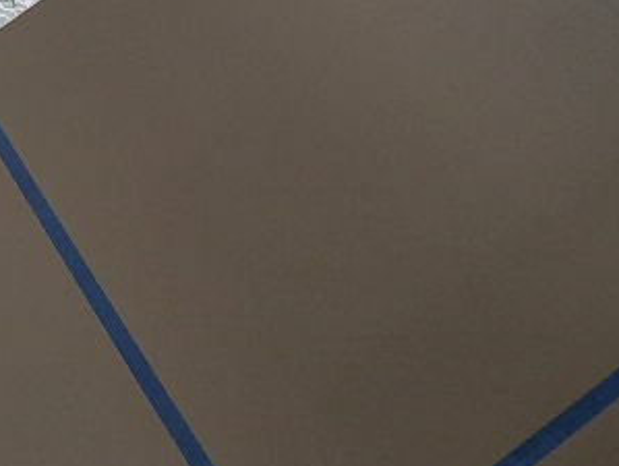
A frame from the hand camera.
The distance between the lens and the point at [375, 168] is 52.8 cm.
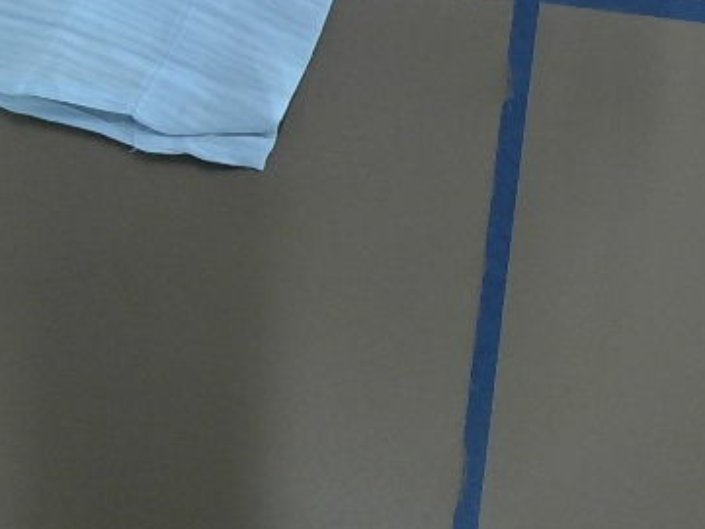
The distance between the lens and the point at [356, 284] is 35.4 cm.
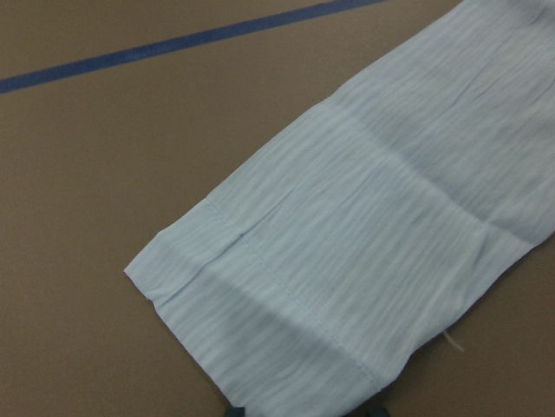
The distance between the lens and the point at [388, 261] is 18.6 cm.
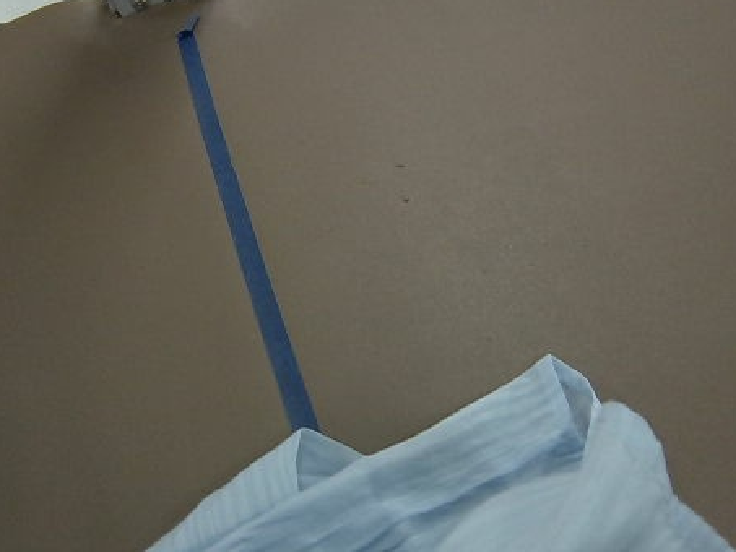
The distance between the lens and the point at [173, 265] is 33.2 cm.
